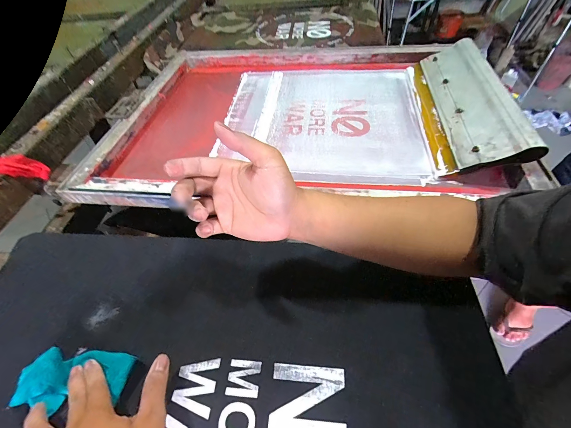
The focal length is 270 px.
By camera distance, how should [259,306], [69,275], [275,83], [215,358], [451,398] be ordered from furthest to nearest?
[275,83] > [69,275] > [259,306] > [215,358] > [451,398]

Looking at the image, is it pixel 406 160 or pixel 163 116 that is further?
pixel 163 116

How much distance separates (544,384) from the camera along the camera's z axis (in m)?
0.208

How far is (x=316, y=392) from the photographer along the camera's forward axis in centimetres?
24.8

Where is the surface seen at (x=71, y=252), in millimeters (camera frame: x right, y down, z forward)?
(-285, 51, 354)

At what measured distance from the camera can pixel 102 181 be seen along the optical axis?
16.27 inches

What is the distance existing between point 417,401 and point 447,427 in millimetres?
25

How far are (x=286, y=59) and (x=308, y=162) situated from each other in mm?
384

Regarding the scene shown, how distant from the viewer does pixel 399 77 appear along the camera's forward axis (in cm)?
56.8

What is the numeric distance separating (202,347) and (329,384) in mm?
134

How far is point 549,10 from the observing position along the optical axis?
1585 mm

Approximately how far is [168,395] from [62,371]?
0.109 m

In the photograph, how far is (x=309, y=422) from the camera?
23.6 cm

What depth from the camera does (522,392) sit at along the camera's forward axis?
0.703ft

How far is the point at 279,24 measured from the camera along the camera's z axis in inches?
33.65

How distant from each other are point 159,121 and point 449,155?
53.9cm

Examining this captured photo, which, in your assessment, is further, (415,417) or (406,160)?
(406,160)

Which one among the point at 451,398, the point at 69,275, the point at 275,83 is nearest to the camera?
the point at 451,398

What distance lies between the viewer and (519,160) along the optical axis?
0.347 m

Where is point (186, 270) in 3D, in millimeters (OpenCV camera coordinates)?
(-124, 71, 333)

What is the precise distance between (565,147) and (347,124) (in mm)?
1891

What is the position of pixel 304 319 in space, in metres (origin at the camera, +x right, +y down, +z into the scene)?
(0.021, 0.116, 0.294)

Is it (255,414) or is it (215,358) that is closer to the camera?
(255,414)
